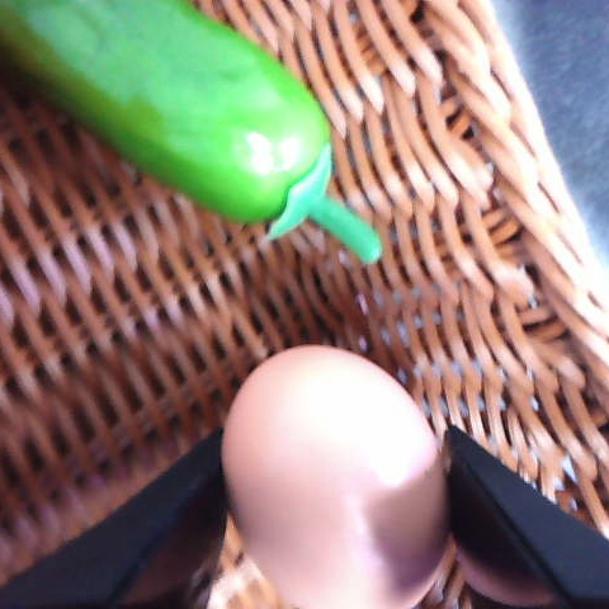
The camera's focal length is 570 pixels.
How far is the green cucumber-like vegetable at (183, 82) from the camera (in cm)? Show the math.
True span ≈ 3.0 cm
Edges: (133, 161), (221, 23)
Apparent span = √((221 - 133)² + (161 - 23)²) = 164 px
Distance = focal length × true span / apparent span = 570 × 3.0 / 164 = 10.4 cm
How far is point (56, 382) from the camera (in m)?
0.12
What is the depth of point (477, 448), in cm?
10.3
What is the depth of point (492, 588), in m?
0.08
